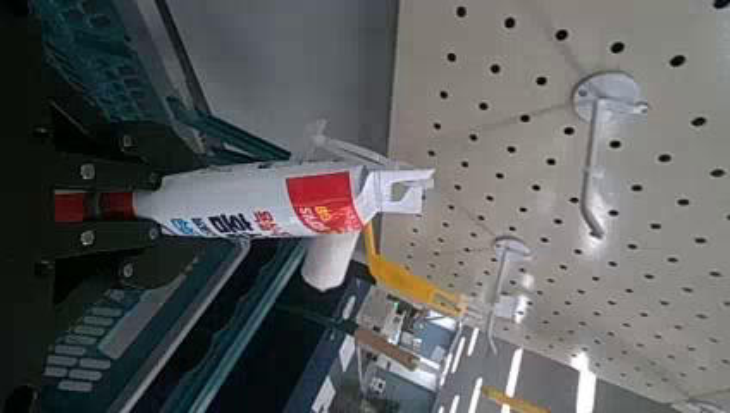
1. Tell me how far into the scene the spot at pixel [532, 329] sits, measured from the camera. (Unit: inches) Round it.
Estimated at 18in.
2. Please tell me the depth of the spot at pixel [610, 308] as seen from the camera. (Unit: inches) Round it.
The spot at pixel [610, 308] sits about 14in away.
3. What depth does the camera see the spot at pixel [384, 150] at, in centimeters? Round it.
Maybe 38cm.
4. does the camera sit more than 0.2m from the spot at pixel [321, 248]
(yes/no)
Yes
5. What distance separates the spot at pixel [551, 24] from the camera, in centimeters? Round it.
Roughly 20cm.
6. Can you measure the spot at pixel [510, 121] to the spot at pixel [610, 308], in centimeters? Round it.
That's roughly 24cm.
